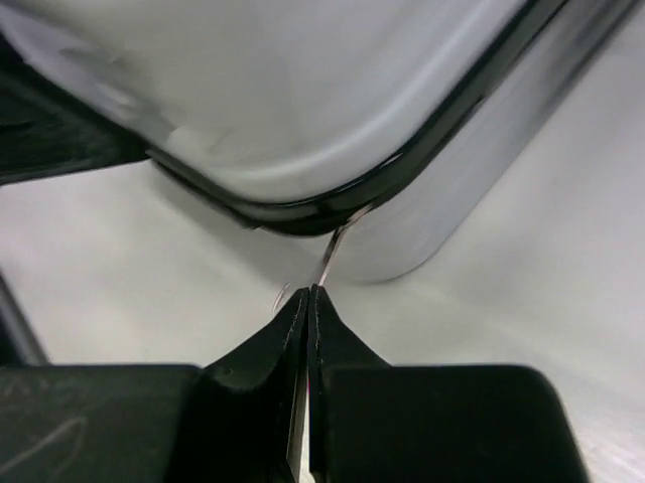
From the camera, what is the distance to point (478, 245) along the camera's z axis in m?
0.26

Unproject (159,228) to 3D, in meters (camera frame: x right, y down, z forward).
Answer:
(-0.168, -0.019, 0.407)

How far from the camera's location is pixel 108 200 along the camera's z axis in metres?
0.47

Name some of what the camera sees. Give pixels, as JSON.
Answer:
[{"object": "luggage", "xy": [301, 92]}]

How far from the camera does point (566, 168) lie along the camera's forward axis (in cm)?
26.1

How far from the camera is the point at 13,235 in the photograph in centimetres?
51.2

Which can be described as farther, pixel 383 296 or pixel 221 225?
pixel 221 225

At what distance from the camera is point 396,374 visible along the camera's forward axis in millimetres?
32

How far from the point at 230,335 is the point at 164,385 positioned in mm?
290

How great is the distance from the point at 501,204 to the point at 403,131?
0.460ft

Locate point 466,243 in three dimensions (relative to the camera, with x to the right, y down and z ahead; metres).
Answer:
(0.099, -0.003, 0.267)

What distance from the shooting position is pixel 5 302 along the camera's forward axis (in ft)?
1.47

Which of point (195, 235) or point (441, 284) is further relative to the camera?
point (195, 235)

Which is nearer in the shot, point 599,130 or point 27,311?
point 599,130

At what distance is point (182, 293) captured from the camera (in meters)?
0.35

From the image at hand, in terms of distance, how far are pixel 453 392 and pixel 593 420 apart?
22.0 cm

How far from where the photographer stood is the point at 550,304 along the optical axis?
0.746 ft

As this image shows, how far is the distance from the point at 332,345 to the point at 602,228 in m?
0.23
